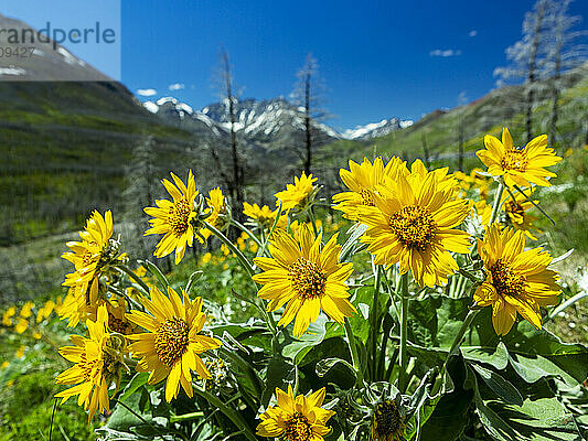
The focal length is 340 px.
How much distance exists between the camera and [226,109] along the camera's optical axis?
13.7 meters

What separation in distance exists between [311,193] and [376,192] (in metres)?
0.41

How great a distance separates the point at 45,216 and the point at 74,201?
14.3ft

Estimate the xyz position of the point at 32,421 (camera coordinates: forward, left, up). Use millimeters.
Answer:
(2427, 1896, -1459)

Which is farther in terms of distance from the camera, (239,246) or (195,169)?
(195,169)

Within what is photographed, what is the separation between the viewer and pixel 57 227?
47.1 m

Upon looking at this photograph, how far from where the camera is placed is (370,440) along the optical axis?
3.12 ft

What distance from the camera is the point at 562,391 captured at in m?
1.31

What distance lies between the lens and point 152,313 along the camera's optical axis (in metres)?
0.94

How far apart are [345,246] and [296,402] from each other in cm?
45

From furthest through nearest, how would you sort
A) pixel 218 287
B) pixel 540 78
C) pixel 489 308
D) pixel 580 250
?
pixel 540 78 > pixel 218 287 > pixel 580 250 > pixel 489 308

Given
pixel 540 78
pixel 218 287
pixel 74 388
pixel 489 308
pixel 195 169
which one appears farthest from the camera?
pixel 540 78

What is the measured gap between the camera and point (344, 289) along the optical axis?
0.87 m

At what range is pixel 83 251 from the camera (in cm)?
111

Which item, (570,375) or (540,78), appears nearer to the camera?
(570,375)

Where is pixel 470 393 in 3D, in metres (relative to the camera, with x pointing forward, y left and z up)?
(1.10, -0.56, -0.55)

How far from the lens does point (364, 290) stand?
125cm

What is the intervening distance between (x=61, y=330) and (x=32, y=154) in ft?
249

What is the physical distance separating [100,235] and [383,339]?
104 cm

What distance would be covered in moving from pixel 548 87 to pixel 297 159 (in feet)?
43.4

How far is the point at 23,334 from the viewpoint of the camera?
183 inches

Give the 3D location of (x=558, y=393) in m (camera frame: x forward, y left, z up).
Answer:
(1.30, -0.99, -0.65)

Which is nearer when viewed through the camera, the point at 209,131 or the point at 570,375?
the point at 570,375
